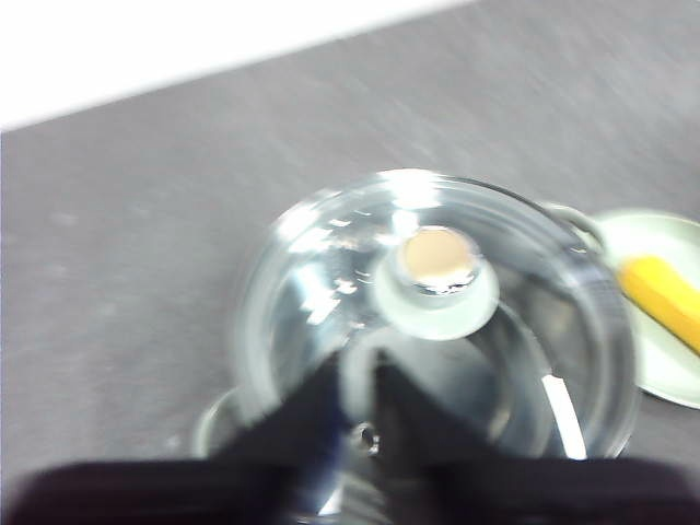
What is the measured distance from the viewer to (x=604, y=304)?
1.024 feet

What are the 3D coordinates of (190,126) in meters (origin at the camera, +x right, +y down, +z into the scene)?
(-0.214, -0.175, 0.637)

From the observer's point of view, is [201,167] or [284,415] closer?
[284,415]

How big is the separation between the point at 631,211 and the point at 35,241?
63.8 cm

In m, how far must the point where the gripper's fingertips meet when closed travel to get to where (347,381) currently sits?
0.214

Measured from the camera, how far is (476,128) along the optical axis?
0.624 m

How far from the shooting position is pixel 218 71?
70.5cm

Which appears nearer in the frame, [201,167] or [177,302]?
[177,302]

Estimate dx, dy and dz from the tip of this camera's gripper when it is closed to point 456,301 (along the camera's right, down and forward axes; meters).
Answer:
(0.052, -0.007, 0.128)

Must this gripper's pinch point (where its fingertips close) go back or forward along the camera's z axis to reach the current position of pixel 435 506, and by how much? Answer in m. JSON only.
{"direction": "back", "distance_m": 0.061}

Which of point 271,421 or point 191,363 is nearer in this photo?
point 271,421

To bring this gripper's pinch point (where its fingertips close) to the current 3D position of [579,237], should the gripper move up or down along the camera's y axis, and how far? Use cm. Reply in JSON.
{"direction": "up", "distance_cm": 4.4}

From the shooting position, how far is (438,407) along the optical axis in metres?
0.095

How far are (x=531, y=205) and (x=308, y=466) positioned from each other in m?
0.305

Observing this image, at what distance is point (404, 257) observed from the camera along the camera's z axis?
0.858ft

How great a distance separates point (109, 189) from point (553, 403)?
0.512 meters

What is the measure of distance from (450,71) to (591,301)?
0.480m

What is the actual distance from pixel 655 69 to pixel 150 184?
0.687 m

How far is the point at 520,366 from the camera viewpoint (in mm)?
386

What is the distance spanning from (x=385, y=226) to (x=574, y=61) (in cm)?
50.4

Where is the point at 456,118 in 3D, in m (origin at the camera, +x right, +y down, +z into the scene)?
(0.126, -0.185, 0.636)

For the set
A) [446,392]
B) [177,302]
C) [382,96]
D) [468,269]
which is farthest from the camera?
[382,96]

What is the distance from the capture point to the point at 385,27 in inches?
30.30

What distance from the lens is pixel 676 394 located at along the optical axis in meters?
0.409

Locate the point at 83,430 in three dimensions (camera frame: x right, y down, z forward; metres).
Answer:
(-0.224, 0.136, 0.407)

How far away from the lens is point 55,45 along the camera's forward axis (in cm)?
59.3

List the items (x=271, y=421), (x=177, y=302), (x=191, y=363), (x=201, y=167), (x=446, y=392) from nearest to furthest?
1. (x=271, y=421)
2. (x=446, y=392)
3. (x=191, y=363)
4. (x=177, y=302)
5. (x=201, y=167)
